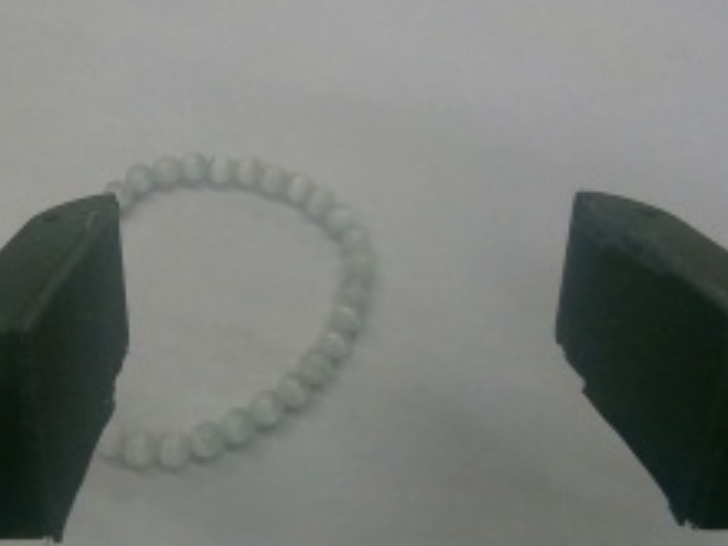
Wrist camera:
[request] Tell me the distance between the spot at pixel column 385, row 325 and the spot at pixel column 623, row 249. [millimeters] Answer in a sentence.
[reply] The distance separating the spot at pixel column 385, row 325 and the spot at pixel column 623, row 249 is roughly 58 millimeters.
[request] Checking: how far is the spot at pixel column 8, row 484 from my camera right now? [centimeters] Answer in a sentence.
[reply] In this image, the depth of the spot at pixel column 8, row 484 is roughly 7.0 centimeters.
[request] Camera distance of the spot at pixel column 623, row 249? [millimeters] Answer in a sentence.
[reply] The range from the camera to the spot at pixel column 623, row 249 is 90 millimeters.
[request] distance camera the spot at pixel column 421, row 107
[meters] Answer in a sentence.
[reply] The range from the camera to the spot at pixel column 421, row 107 is 0.164 meters.
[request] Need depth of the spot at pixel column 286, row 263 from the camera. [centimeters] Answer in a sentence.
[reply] The spot at pixel column 286, row 263 has a depth from the camera of 14.4 centimeters.
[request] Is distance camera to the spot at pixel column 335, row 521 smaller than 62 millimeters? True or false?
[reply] false
